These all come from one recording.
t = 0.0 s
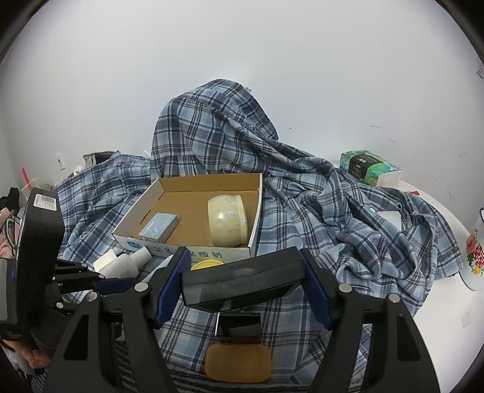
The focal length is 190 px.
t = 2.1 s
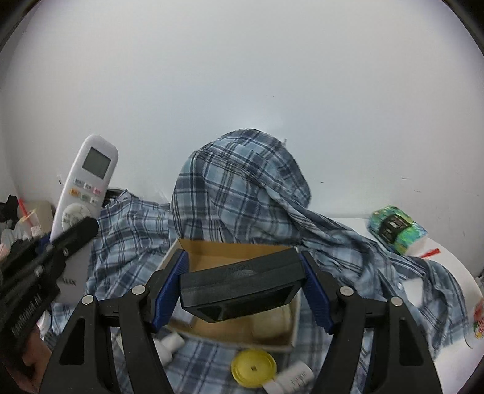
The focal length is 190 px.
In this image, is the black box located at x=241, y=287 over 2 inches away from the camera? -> yes
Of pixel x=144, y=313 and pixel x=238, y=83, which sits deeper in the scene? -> pixel x=238, y=83
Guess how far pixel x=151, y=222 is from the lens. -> 15.4 inches
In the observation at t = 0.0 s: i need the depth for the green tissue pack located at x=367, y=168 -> 12.6 inches
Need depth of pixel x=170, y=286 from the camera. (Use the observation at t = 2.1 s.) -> 3.2 inches
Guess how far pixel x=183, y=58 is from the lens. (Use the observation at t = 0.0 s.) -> 14.3 inches
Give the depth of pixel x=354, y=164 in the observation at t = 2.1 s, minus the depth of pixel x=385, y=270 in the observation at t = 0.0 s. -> 8.9 inches
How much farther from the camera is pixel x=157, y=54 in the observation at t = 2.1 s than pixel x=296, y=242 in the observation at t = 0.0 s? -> 3.6 inches
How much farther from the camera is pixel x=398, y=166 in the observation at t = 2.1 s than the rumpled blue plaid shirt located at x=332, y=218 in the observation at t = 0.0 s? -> 3.4 inches
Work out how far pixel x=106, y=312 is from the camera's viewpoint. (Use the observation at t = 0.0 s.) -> 2.2 inches
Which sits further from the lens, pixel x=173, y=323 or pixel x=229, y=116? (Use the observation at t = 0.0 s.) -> pixel x=229, y=116
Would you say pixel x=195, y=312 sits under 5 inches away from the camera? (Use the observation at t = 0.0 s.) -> no
